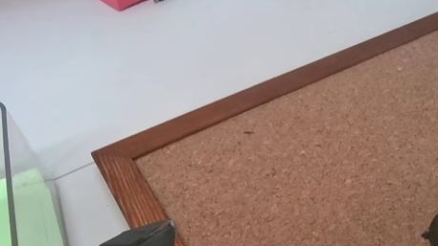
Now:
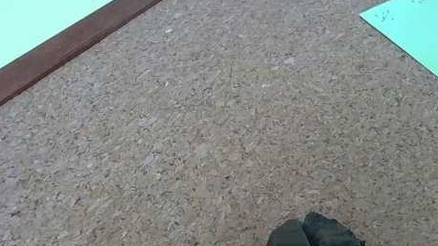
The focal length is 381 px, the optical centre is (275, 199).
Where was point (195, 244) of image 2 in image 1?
[419, 185]
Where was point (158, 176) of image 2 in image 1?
[397, 148]
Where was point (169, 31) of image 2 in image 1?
[399, 69]
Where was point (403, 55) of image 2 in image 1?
out of view
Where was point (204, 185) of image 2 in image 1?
[423, 159]
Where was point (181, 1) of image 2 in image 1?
[407, 52]
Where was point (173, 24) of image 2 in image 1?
[402, 65]
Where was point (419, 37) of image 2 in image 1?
out of view
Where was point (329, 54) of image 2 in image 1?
out of view
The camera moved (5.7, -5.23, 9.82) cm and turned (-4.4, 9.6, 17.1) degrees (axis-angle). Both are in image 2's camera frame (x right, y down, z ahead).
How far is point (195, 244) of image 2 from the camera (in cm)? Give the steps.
Match in image 1: (419, 185)
Lens distortion: small
Corrected for the turn = (419, 185) rotated by (4.4, -9.6, -17.1) degrees = (337, 126)
Parallax in x = 337 - 195 = 142 px
Pixels from centre = 337 - 275 = 62 px
Depth = (focal length * move right - pixels from centre * move ahead) / parallax = (381 * 5.7 - 62 * 9.82) / 142 = (2171.7 - 608.84) / 142 = 1562.86 / 142 = 11.0 cm
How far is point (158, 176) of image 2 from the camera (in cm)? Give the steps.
Match in image 1: (397, 148)
Lens distortion: small
Corrected for the turn = (397, 148) rotated by (4.4, -9.6, -17.1) degrees = (308, 97)
Parallax in x = 308 - 158 = 150 px
Pixels from centre = 308 - 275 = 33 px
Depth = (focal length * move right - pixels from centre * move ahead) / parallax = (381 * 5.7 - 33 * 9.82) / 150 = (2171.7 - 324.06) / 150 = 1847.64 / 150 = 12.3 cm
